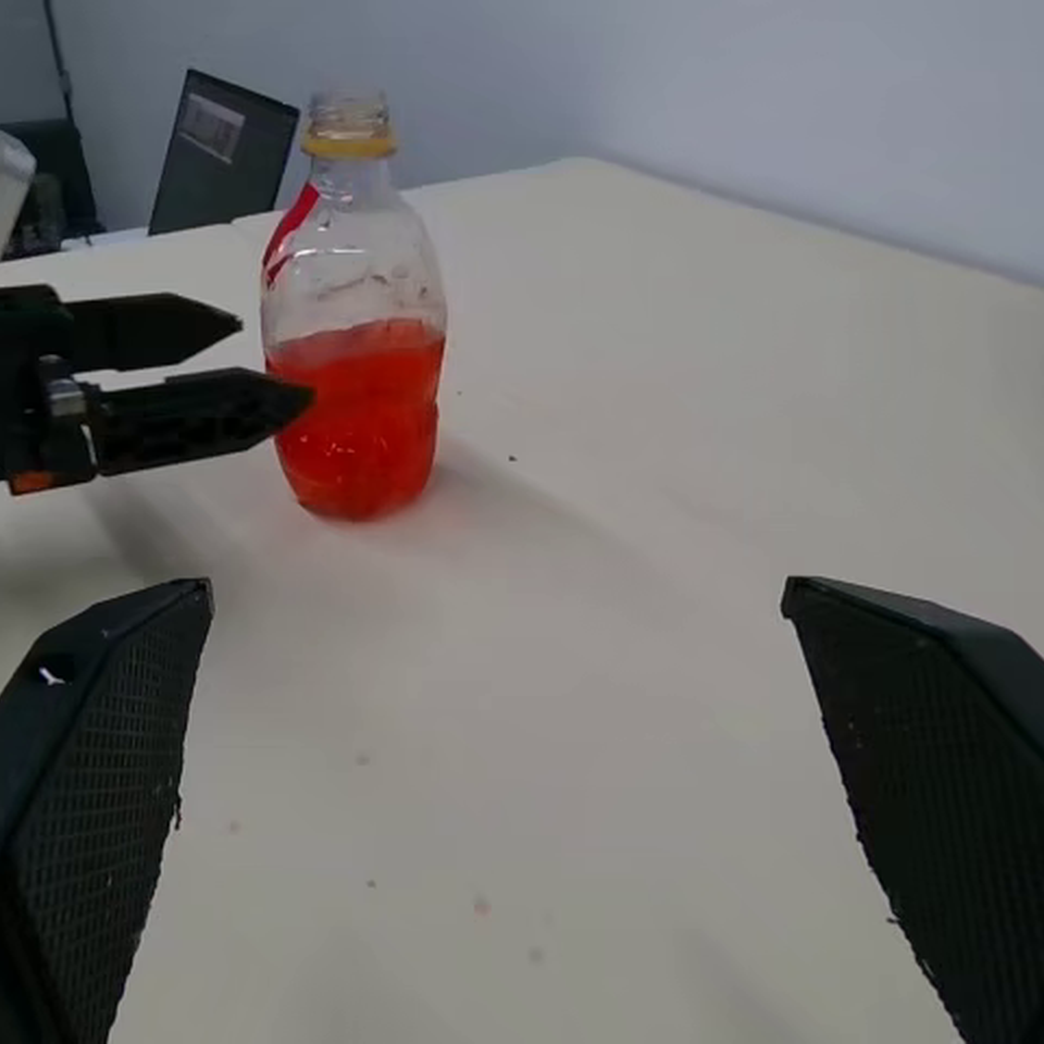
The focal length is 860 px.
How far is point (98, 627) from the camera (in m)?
0.08
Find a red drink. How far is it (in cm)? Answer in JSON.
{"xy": [357, 457], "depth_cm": 32.3}
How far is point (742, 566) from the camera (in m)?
0.33
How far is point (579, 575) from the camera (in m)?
0.33
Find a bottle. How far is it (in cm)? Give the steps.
Position in the image: (351, 281)
Opposite edges: (353, 94), (353, 518)
Apparent size = 518 - 94 = 424 px
Physical size: about 15.2 cm
Depth = focal length * physical size / apparent size = 860 * 15.2 / 424 = 30.8 cm
